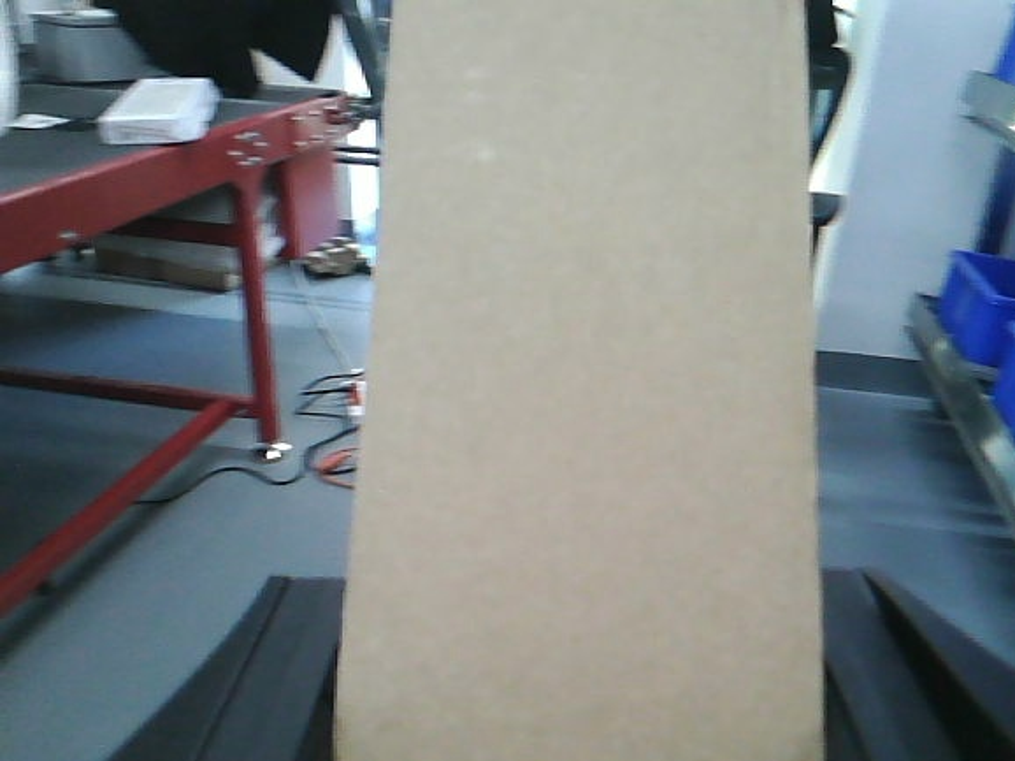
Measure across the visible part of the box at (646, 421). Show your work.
True size ≈ 4.3 cm
Opposite edges: (367, 421), (815, 421)
Size in pixels = 815 − 367 = 448 px
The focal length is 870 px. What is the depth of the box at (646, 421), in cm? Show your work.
Distance = focal length × true size ÷ size in pixels = 870 × 4.3 ÷ 448 = 8.4 cm
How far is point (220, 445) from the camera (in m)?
2.08
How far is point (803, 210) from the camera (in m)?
0.09
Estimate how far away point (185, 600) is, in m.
1.61
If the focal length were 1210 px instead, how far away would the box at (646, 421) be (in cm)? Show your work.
Distance = focal length × true size ÷ size in pixels = 1210 × 4.3 ÷ 448 = 11.6 cm
